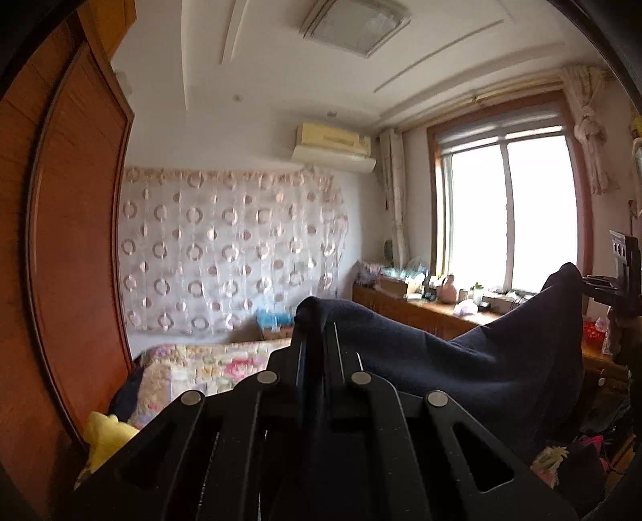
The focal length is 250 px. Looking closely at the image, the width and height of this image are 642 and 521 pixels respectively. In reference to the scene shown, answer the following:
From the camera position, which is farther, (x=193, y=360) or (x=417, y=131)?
(x=417, y=131)

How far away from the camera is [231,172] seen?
1861 millimetres

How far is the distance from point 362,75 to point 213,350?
207.1 cm

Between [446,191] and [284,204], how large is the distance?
1431 mm

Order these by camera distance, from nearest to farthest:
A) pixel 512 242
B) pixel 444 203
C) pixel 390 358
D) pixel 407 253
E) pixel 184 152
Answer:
pixel 390 358, pixel 512 242, pixel 184 152, pixel 444 203, pixel 407 253

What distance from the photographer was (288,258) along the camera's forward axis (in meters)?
2.136

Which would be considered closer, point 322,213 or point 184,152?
point 184,152

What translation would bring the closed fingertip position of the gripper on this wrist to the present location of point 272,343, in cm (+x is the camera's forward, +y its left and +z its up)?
(134.1, 26.0, -41.7)

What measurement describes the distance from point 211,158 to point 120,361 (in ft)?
5.390

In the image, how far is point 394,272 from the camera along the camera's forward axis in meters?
2.030

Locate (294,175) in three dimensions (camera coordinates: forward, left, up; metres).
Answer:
(2.070, 0.181, 0.831)

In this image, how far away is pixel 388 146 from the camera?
7.000ft

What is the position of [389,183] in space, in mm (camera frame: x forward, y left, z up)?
(2194, -709, 821)

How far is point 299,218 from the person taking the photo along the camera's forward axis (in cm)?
213.3

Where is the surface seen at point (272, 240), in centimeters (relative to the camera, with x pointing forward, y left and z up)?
(206.5, 35.9, 24.7)

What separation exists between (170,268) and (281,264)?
943 mm

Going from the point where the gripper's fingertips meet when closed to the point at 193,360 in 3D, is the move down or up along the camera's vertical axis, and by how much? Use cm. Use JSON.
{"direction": "down", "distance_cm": 44.0}

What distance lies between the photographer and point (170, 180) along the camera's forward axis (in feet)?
5.457

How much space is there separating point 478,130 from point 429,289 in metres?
1.407

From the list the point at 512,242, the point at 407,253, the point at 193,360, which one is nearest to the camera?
the point at 193,360

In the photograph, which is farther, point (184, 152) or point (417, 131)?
point (417, 131)

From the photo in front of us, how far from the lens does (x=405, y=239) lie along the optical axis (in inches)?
88.21

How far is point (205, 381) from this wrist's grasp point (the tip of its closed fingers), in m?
1.061

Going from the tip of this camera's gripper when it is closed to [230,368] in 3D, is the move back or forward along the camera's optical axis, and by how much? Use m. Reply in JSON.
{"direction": "forward", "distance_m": 0.990}

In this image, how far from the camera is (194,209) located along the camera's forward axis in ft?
5.843

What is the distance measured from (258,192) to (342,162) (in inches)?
31.56

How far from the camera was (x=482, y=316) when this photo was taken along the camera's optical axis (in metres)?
1.309
